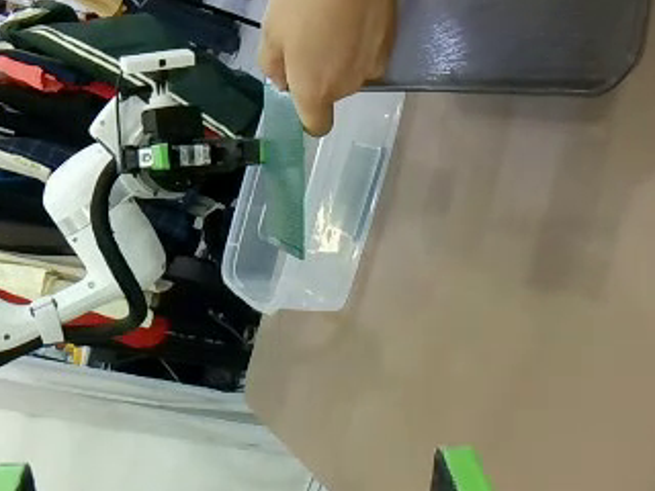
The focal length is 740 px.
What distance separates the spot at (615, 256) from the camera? ~21.5 inches.
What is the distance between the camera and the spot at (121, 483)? ~69.7 inches.
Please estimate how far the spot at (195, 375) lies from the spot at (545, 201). ~80.8 inches.
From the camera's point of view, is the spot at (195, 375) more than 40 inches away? Yes.
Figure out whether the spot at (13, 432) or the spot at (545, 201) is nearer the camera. The spot at (545, 201).
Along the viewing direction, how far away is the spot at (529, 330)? ~24.2 inches.
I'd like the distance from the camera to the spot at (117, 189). ~32.1 inches.
